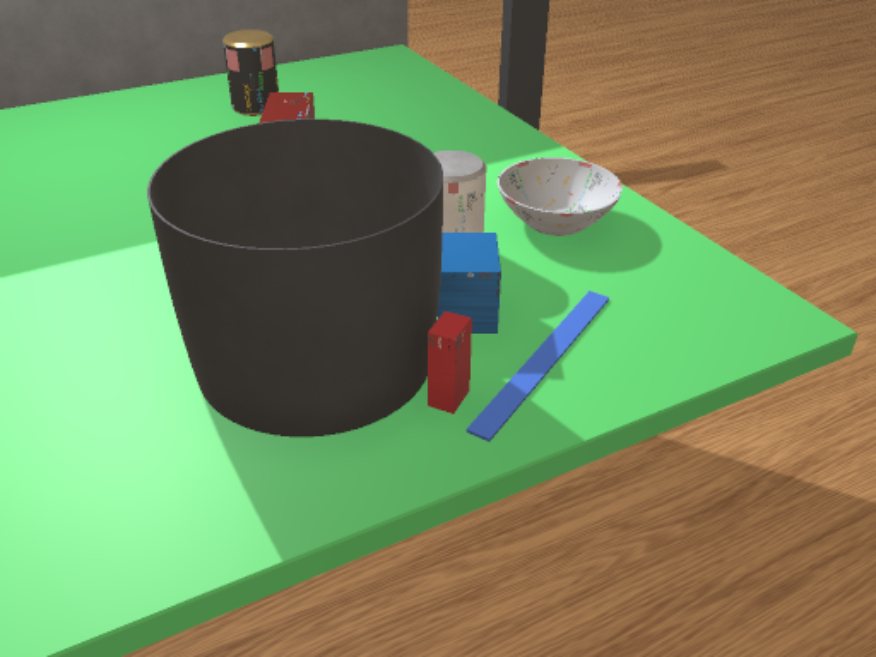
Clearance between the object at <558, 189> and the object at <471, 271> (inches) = 4.1 in
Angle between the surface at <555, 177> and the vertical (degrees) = 36 degrees
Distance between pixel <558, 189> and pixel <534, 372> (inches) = 13.9 in
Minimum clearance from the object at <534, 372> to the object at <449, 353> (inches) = 0.8 in
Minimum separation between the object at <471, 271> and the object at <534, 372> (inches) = 1.8 in
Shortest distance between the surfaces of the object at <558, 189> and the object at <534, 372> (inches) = 3.8 in
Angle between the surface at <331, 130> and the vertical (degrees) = 0 degrees
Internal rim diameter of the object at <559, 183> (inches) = 5.6 in
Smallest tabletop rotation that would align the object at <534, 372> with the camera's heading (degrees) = 32 degrees
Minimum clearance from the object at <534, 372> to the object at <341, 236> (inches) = 2.5 in
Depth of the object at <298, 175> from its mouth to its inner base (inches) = 7.3 in
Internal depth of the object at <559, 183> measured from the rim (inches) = 1.9 in
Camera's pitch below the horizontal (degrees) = 36 degrees
